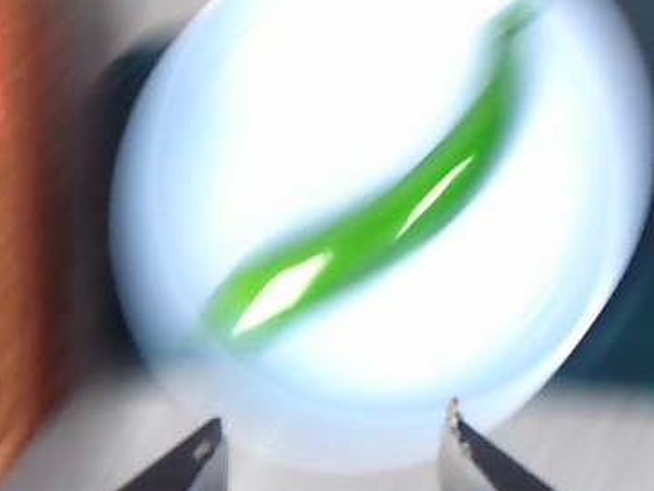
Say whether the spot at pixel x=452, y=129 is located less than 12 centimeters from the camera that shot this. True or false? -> False.
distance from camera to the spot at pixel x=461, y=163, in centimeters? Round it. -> Depth: 28 centimeters.
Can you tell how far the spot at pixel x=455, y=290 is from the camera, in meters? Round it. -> It's roughly 0.30 meters from the lens.
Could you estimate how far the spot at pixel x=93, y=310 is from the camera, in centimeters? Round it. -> That's 38 centimeters.
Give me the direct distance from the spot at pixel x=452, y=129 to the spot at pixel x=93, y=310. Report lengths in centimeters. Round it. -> Straight line: 19 centimeters.
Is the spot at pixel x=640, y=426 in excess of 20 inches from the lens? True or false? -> False.
